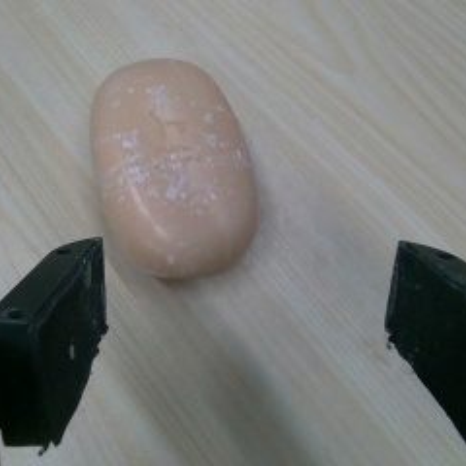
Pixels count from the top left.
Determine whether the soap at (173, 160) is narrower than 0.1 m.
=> Yes.
